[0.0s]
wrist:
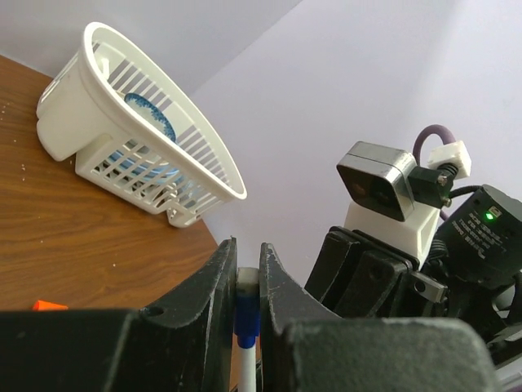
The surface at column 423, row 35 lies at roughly 76.0 cm from the camera.
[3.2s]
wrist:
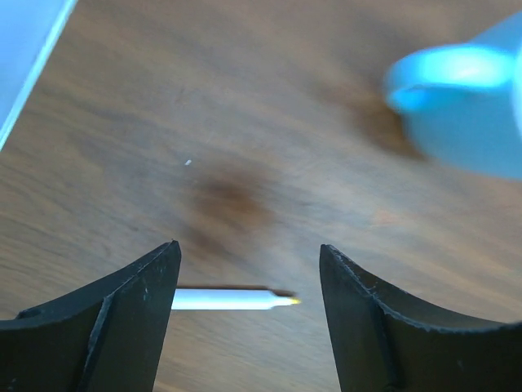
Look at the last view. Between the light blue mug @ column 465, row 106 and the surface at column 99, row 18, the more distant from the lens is the surface at column 99, row 18.
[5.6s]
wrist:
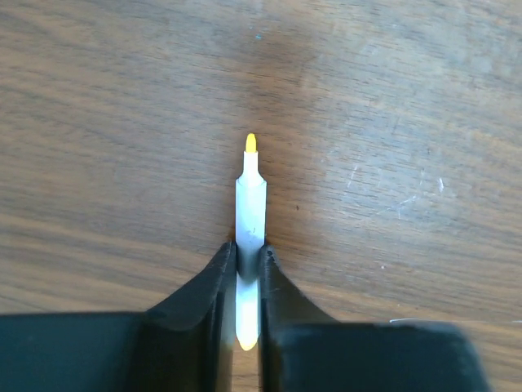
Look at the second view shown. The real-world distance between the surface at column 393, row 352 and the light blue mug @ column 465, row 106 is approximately 12.5 cm.
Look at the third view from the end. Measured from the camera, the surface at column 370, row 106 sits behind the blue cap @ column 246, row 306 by 66.0 cm.
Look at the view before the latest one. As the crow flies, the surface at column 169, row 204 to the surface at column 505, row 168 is 18.7 cm.
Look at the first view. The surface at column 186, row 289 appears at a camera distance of 8.9 cm.
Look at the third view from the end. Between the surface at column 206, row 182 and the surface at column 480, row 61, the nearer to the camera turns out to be the surface at column 206, row 182.
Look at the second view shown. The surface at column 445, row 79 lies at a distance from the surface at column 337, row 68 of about 9.8 cm.
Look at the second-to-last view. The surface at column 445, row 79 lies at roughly 12.1 cm from the camera.
